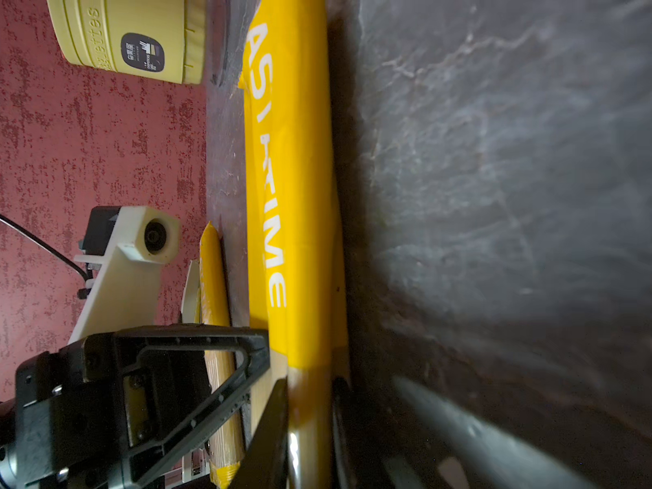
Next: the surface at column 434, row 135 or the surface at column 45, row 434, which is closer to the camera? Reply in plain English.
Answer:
Comparing the surface at column 434, row 135 with the surface at column 45, row 434, the nearer to the camera is the surface at column 434, row 135.
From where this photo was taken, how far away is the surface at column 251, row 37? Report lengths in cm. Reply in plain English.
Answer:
The surface at column 251, row 37 has a depth from the camera of 10.9 cm.
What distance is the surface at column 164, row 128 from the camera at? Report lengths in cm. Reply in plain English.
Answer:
From the viewpoint of this photo, the surface at column 164, row 128 is 49.6 cm away.
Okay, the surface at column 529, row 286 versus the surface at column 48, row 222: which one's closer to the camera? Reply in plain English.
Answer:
Checking the surface at column 529, row 286 against the surface at column 48, row 222, the one with less depth is the surface at column 529, row 286.
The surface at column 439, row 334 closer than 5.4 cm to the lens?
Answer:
no
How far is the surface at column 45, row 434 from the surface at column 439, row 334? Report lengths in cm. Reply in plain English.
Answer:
Measured in 3D, the distance from the surface at column 45, row 434 to the surface at column 439, row 334 is 15.6 cm.
